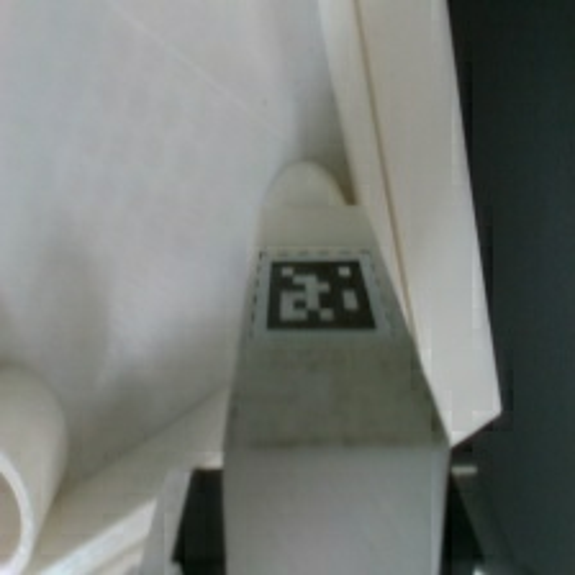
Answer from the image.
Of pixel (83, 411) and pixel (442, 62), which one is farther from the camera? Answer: pixel (83, 411)
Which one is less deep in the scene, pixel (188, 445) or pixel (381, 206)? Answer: pixel (381, 206)
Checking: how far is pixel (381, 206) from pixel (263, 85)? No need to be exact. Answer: approximately 45 millimetres
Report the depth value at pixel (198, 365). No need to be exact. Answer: approximately 152 millimetres
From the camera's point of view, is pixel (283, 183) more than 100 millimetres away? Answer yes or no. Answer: yes
